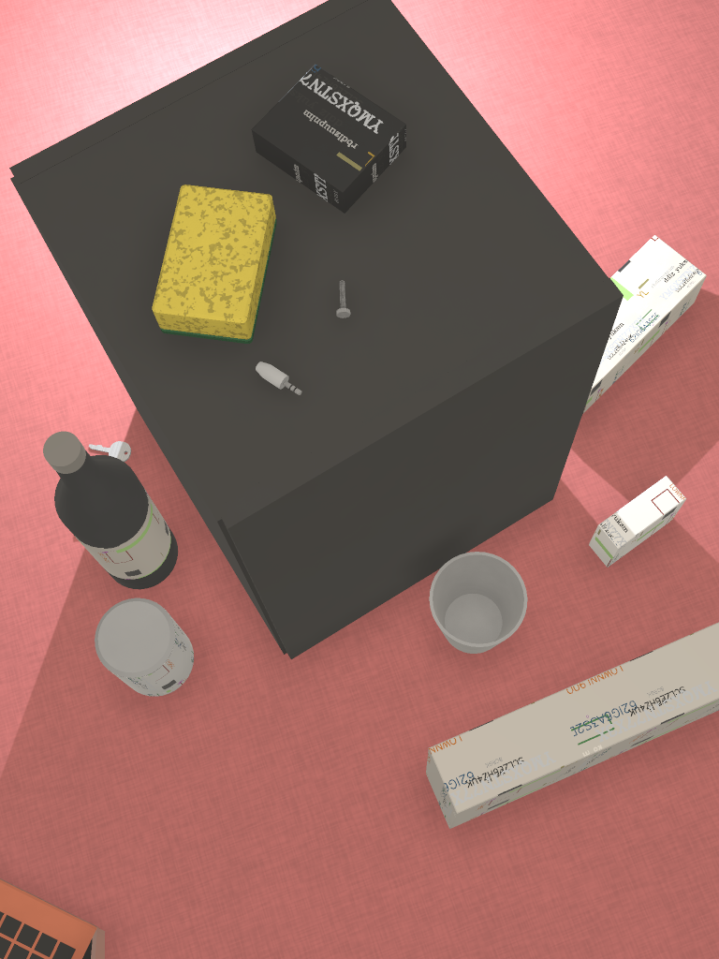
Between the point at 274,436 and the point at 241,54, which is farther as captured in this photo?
the point at 241,54

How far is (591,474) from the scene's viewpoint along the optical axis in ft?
4.124

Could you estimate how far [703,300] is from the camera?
131.8 centimetres

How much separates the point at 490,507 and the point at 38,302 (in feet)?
1.870

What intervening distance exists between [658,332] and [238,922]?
725 mm

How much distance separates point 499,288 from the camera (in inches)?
33.06

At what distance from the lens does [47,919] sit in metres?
1.122

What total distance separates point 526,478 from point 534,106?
0.525 metres

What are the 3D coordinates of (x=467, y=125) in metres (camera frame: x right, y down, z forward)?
(0.079, -0.258, 0.885)

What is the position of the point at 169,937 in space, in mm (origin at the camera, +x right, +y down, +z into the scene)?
(-175, 423, 1124)

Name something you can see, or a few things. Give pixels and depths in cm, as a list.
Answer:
- bottle (110, 513): 104.7 cm
- box (330, 138): 85.2 cm

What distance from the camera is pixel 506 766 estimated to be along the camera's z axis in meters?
0.970

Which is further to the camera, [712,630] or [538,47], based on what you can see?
[538,47]

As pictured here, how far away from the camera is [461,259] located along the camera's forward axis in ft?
2.784

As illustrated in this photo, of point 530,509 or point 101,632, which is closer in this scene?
point 101,632

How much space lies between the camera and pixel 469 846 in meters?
1.140

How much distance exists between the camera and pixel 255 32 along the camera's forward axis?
1460mm

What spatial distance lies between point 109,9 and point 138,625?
0.802 m
